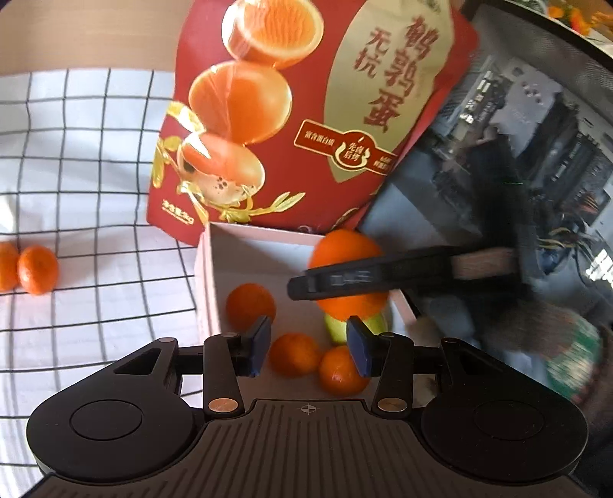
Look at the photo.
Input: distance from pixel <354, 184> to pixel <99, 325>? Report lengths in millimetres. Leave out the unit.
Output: 276
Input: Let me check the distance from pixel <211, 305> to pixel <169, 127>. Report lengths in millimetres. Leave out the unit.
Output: 163
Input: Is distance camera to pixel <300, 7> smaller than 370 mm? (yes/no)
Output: yes
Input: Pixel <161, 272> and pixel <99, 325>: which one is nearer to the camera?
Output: pixel <99, 325>
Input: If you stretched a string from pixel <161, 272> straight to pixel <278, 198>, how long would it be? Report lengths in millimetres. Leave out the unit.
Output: 138
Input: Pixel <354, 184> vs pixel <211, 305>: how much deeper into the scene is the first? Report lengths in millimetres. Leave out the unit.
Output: 90
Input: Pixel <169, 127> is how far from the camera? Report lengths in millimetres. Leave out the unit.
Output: 220
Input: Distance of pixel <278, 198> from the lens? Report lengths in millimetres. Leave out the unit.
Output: 268
